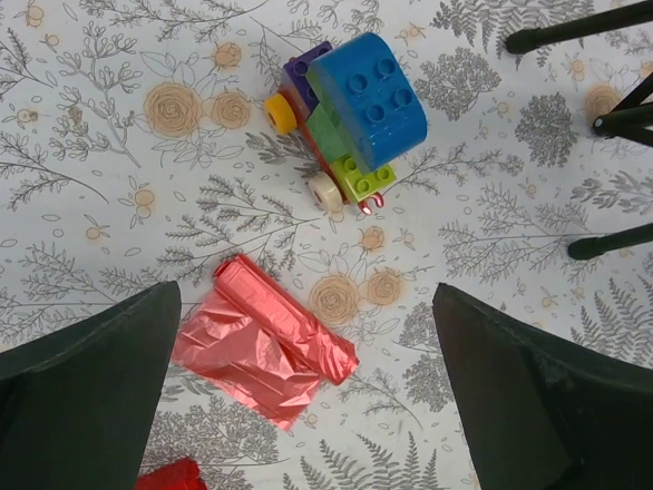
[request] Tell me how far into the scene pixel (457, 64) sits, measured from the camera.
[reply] approximately 13.8 inches
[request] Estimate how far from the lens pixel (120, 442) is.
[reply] approximately 4.1 inches
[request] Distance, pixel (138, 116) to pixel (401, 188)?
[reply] approximately 7.9 inches
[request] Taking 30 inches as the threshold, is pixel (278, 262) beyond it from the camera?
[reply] no
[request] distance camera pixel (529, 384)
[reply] approximately 3.4 inches
